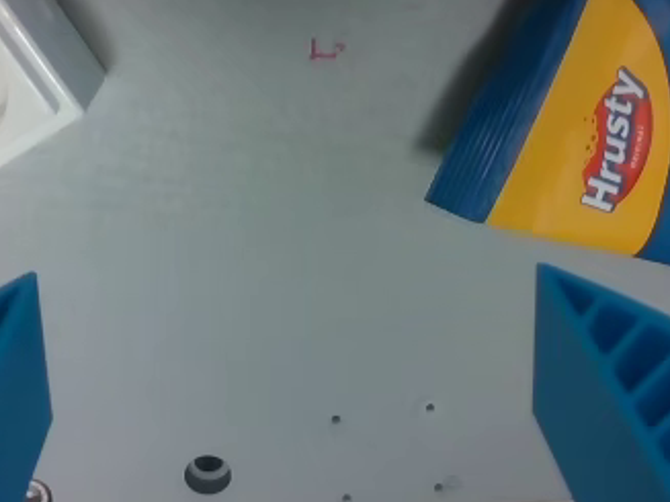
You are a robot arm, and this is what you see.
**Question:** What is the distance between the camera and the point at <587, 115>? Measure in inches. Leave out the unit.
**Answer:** 20.3

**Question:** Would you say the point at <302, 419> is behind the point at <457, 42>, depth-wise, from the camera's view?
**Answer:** Yes

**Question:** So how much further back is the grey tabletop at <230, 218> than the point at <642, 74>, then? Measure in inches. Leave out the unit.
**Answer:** 3.4

